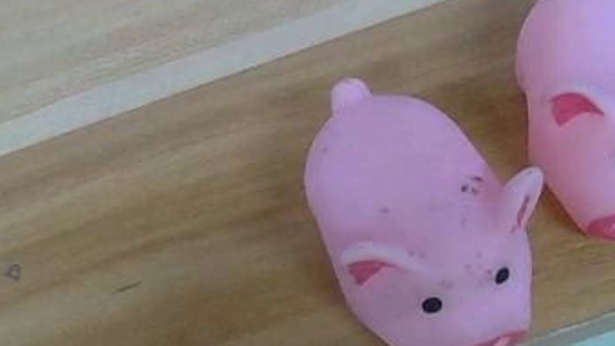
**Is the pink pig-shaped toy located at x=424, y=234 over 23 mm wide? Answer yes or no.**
yes

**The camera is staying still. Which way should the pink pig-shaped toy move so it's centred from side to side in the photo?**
left

